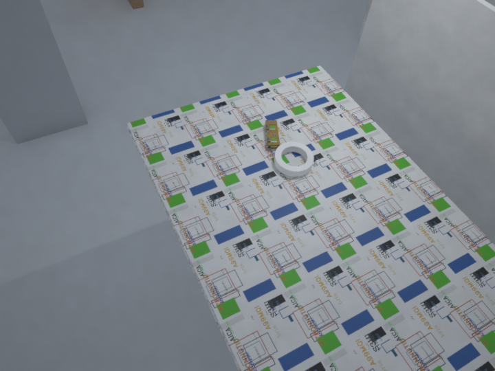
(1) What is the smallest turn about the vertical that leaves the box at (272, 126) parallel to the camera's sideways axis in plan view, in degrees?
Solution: Approximately 87°
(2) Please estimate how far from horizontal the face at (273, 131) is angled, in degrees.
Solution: Approximately 0°
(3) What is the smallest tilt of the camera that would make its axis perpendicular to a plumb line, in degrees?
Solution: Approximately 54°
